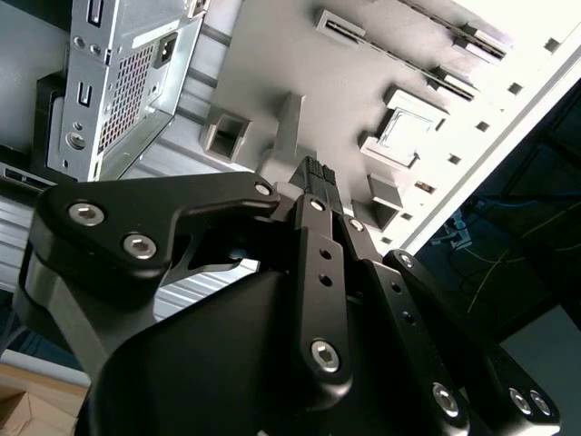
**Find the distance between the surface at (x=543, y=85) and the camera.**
Estimated at 12.4 inches.

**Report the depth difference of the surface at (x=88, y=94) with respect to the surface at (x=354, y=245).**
Depth difference is 1.9 inches.

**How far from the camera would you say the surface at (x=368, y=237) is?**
It's about 5.1 inches away.

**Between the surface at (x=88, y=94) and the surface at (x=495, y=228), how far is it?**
I'd say 58.5 inches.

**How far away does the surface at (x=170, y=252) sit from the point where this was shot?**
Its depth is about 3.0 inches.

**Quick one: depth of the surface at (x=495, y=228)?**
It's 53.6 inches away.

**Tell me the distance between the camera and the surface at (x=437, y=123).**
Approximately 12.8 inches.

